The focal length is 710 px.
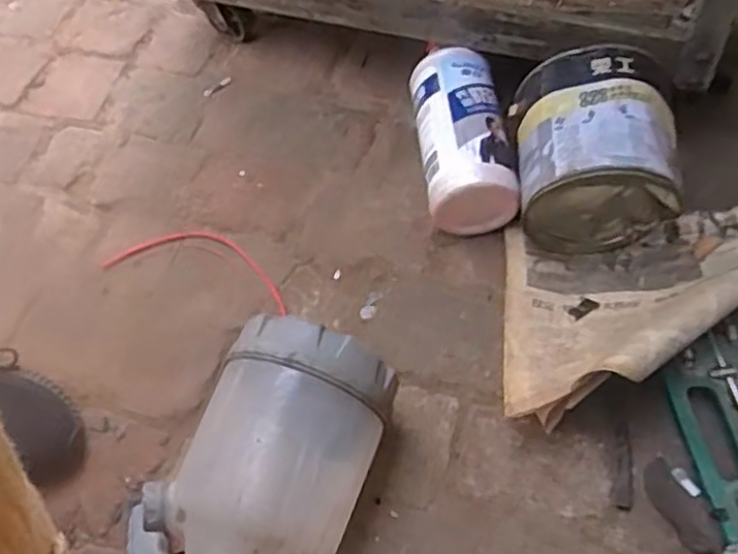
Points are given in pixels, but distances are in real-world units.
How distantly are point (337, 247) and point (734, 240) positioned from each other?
415 millimetres

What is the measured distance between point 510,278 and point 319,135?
31.4 cm

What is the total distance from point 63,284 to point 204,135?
25.6 cm

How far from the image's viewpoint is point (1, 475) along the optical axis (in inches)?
12.28

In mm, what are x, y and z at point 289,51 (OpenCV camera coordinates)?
(-110, -312, 990)

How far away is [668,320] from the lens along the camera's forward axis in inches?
25.14

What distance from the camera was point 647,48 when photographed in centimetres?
73.4

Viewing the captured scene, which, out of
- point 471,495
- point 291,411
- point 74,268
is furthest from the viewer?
point 74,268

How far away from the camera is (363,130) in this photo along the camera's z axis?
0.903m

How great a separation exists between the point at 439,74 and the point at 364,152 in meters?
0.131

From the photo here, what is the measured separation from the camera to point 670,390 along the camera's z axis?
2.173 feet

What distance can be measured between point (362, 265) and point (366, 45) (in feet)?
1.161

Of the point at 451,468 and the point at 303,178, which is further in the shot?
the point at 303,178

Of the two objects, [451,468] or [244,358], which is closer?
[244,358]

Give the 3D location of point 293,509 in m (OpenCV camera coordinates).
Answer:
(-0.057, 0.173, 0.529)

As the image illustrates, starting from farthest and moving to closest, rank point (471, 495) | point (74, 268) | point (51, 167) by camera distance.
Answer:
point (51, 167), point (74, 268), point (471, 495)

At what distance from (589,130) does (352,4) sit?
0.327 metres

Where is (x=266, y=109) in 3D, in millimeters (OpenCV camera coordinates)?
(-135, -219, 934)

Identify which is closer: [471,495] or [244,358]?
[244,358]

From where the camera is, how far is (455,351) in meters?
0.718

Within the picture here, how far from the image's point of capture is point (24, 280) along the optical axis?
81.7 cm

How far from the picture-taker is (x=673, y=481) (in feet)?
2.088

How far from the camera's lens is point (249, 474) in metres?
0.525
